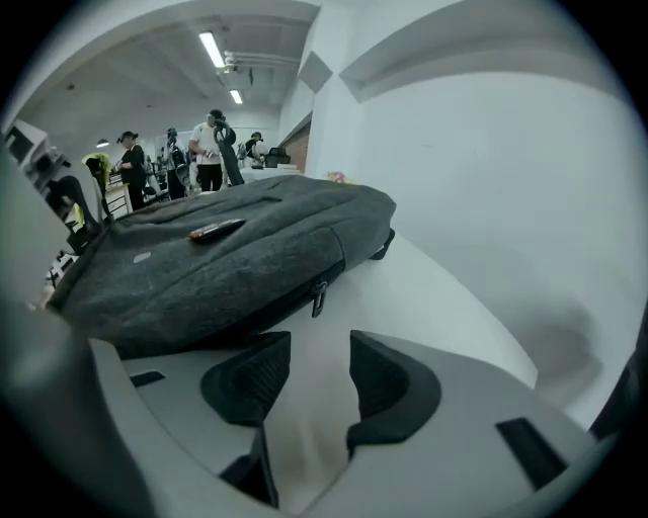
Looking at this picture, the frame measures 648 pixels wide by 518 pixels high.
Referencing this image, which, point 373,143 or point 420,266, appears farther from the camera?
point 373,143

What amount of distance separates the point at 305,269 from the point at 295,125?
2.615 m

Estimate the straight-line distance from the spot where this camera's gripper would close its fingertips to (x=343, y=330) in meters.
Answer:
0.039

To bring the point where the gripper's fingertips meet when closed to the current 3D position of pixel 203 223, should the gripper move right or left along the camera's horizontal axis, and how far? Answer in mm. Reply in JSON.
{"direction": "left", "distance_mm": 145}

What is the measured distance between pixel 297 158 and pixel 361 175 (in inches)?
71.84

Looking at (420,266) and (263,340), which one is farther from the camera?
(420,266)

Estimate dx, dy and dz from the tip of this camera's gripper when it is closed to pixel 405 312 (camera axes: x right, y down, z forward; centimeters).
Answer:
(10.1, 1.1, 5.3)

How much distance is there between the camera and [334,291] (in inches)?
6.83

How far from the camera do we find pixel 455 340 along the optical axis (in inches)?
5.00

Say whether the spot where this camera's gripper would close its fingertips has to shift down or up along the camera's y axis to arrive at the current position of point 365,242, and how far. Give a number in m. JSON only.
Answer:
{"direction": "up", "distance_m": 0.066}

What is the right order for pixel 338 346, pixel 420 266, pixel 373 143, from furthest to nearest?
pixel 373 143 > pixel 420 266 > pixel 338 346

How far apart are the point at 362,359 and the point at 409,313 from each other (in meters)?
0.112

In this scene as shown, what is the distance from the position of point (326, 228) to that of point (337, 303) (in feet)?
0.282

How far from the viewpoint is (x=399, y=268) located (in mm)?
237

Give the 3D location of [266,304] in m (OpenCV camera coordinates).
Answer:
(-0.034, 0.028, 0.085)

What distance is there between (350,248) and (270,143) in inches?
206.41

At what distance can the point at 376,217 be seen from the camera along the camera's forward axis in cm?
14.4

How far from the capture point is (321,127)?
79.1 centimetres

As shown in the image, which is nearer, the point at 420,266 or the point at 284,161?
the point at 420,266

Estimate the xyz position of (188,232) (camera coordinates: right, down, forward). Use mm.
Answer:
(-177, -32, 160)

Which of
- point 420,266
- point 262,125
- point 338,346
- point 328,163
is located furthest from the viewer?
point 262,125

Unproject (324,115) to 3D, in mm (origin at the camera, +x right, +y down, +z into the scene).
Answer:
(2, -858, 730)

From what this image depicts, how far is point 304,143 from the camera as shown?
1.777 m

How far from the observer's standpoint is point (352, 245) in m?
0.122

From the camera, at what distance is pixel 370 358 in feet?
0.234

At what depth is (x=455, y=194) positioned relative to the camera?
354mm
